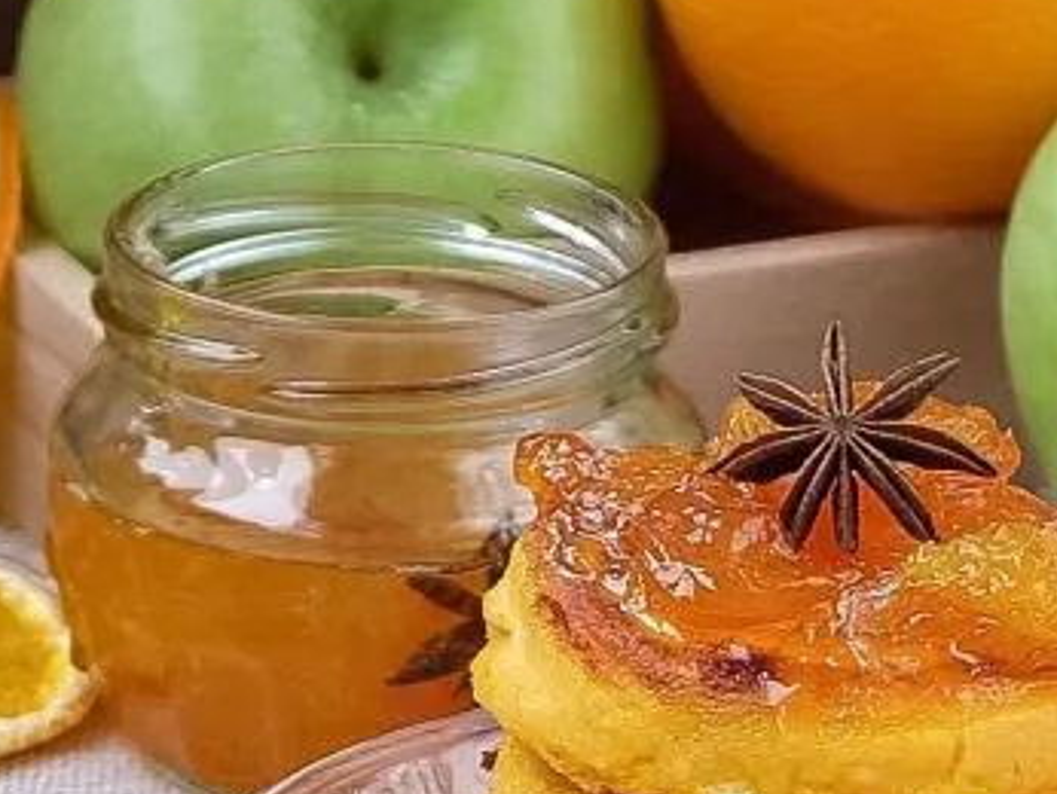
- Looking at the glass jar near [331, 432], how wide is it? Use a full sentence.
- The breadth of the glass jar near [331, 432] is about 6.1 cm.
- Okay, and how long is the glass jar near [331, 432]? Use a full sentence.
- The span of the glass jar near [331, 432] along its longest direction is 8.6 cm.
